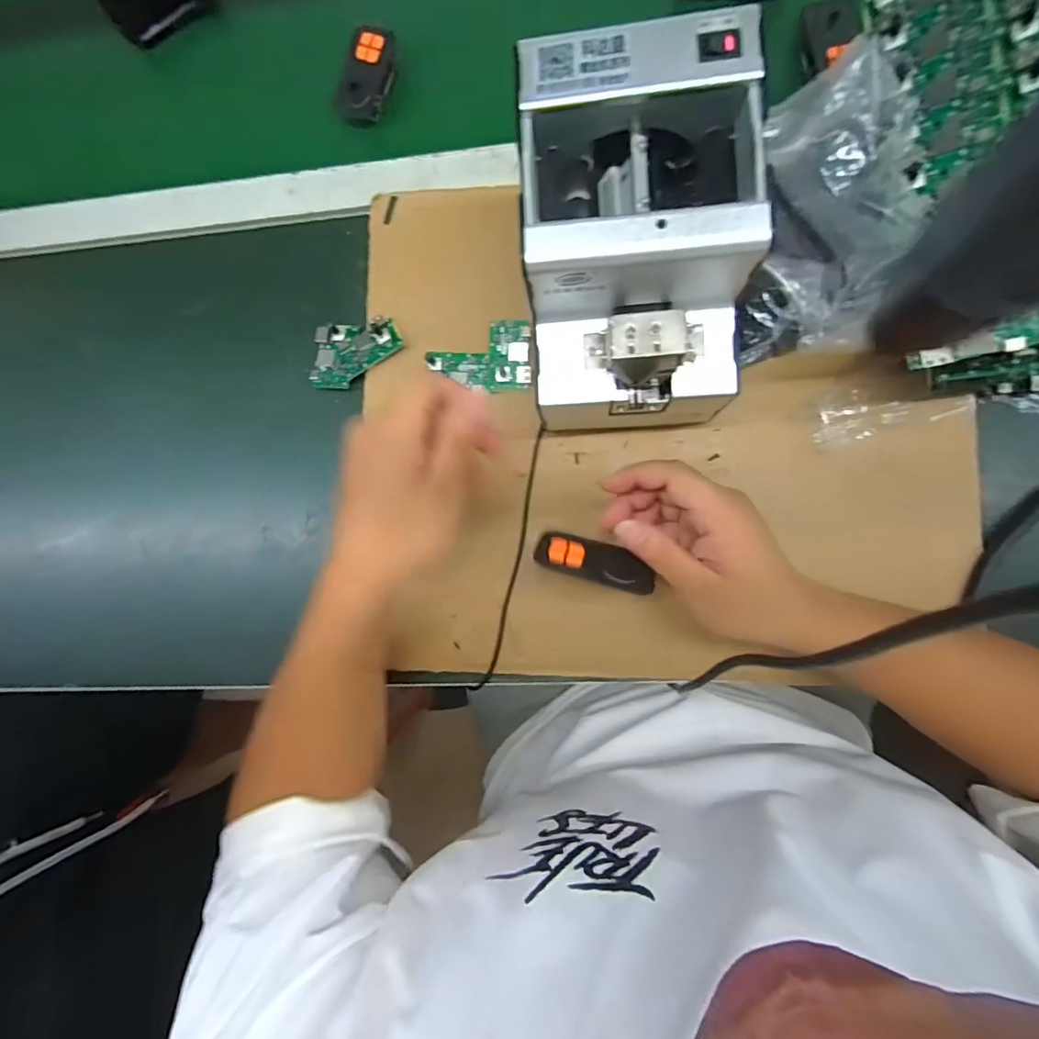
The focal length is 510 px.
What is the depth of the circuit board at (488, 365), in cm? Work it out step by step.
Edge pixels: (424, 358), (530, 358)
True span across the view ~ 8.3 cm
Span in the image = 530 - 424 = 106 px
Distance from the camera = focal length * true span / span in the image = 510 * 8.3 / 106 = 39.9 cm
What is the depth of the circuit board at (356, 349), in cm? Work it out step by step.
Edge pixels: (314, 343), (403, 343)
True span across the view ~ 7.3 cm
Span in the image = 403 - 314 = 89 px
Distance from the camera = focal length * true span / span in the image = 510 * 7.3 / 89 = 41.8 cm
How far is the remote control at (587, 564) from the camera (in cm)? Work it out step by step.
Edge pixels: (536, 545), (655, 579)
True span across the view ~ 7.9 cm
Span in the image = sqrt((655 - 536)**2 + (579 - 545)**2) = 124 px
Distance from the camera = focal length * true span / span in the image = 510 * 7.9 / 124 = 32.5 cm
